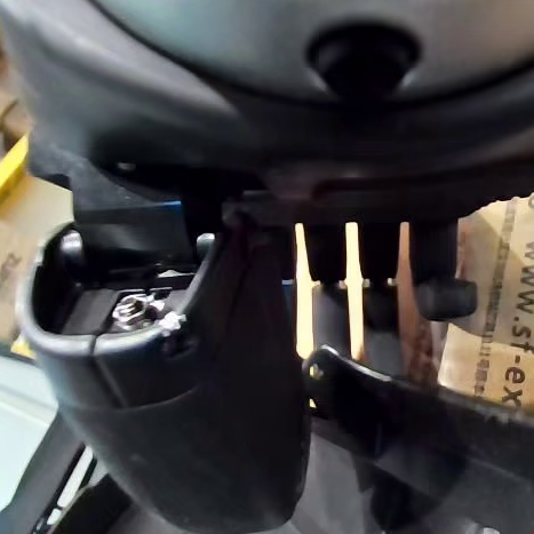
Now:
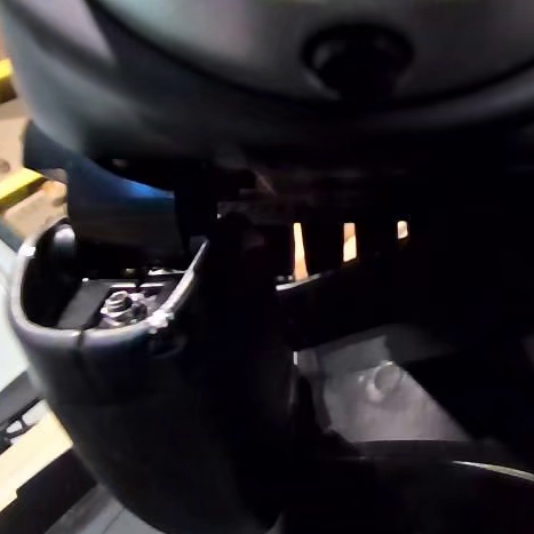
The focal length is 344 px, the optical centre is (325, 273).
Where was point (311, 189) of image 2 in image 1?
on the gripper
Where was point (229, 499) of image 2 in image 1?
on the gripper
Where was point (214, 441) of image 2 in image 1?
on the gripper
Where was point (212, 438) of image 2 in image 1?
on the gripper
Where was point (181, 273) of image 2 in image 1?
moved
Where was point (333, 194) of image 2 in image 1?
on the gripper
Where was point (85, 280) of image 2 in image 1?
moved
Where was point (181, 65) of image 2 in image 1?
on the gripper
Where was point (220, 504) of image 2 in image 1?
on the gripper
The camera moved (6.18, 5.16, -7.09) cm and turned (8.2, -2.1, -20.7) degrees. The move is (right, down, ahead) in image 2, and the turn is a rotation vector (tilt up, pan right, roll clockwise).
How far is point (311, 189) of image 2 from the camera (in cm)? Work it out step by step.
In image 1: it moves with the camera, so can't triangulate
Estimated depth ~ 6.4 cm
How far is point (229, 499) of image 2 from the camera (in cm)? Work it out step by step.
In image 1: it moves with the camera, so can't triangulate
Estimated depth ~ 6.9 cm
